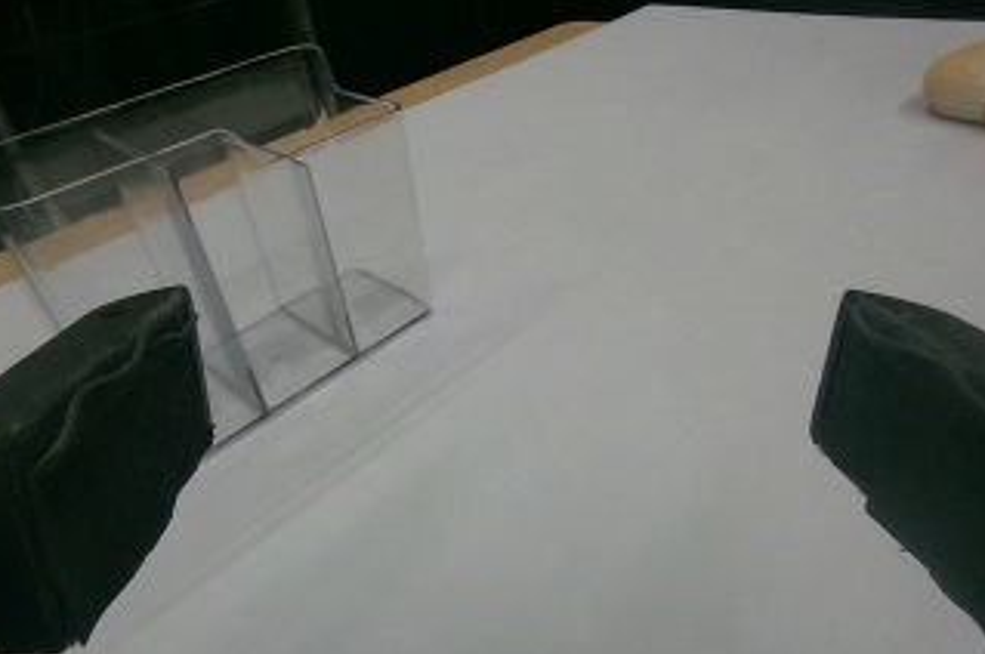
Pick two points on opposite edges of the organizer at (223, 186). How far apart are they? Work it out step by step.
Real span ≈ 12.2 cm
Edge pixels: (49, 311), (413, 192)
Span in pixels = √((413 − 49)² + (311 − 192)²) = 383 px
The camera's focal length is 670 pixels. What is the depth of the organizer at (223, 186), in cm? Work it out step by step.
Depth = focal length × real span / span in pixels = 670 × 12.2 / 383 = 21.3 cm
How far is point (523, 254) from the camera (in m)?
0.312
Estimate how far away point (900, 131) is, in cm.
37.4
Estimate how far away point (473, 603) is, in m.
0.174
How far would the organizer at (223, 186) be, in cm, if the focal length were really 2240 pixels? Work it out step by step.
Depth = focal length × real span / span in pixels = 2240 × 12.2 / 383 = 71.4 cm
